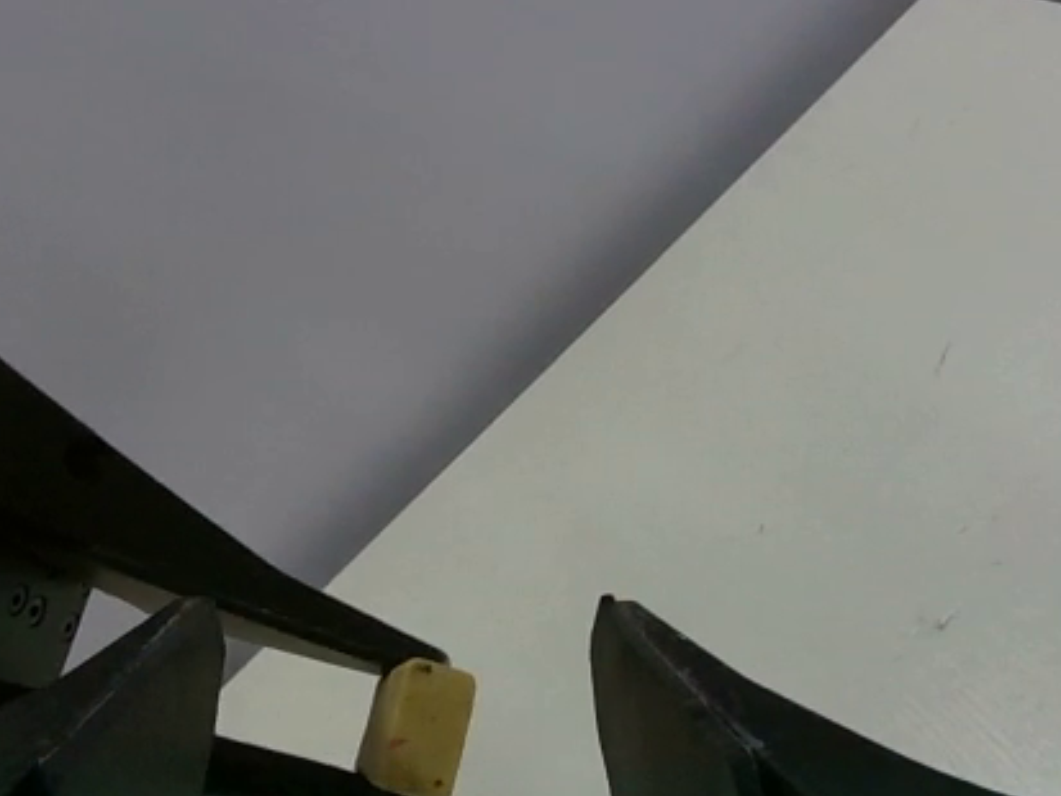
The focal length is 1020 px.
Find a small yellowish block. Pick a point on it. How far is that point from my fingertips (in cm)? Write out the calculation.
Where the fingertips would meet: pixel (402, 620), depth: about 14.9 cm
Small yellowish block: pixel (414, 738), depth: about 17.5 cm
Ahead = object depth - fingertip depth = 17.5 - 14.9 = 2.6 cm
Right of the fingertips: about 0.2 cm
Down from the fingertips: about 2.4 cm
Straight-line distance = sqrt(ahead^2 + right^2 + down^2) = sqrt(2.6^2 + 0.2^2 + 2.4^2) = 3.5 cm
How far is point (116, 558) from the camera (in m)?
0.164
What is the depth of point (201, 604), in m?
0.140
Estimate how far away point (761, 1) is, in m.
0.593
